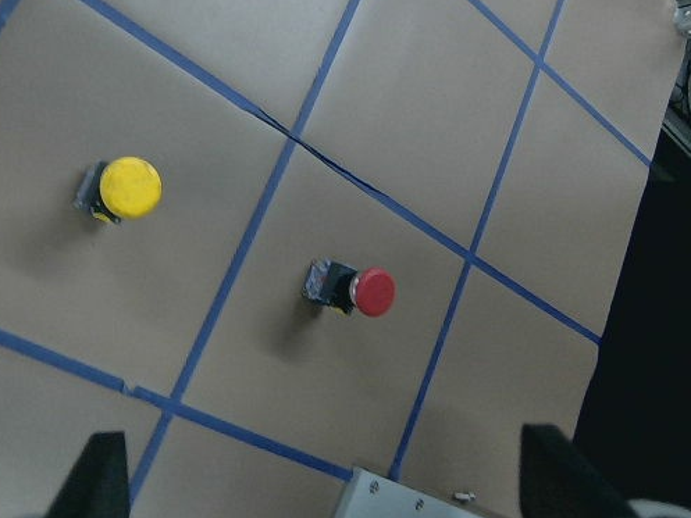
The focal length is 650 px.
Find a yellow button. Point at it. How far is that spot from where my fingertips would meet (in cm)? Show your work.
Where the fingertips would meet: pixel (318, 442), depth: about 16.0 cm
Yellow button: pixel (131, 189), depth: about 39.8 cm
Forward = object depth - fingertip depth = 39.8 - 16.0 = 23.8 cm
Right of the fingertips: about -9.8 cm
Down from the fingertips: about -7.0 cm
Straight-line distance = sqrt(forward^2 + right^2 + down^2) = sqrt(23.8^2 + (-9.8)^2 + (-7.0)^2) = 26.7 cm
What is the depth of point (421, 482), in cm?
61.9
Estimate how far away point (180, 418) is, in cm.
49.6
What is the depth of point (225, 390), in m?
0.516
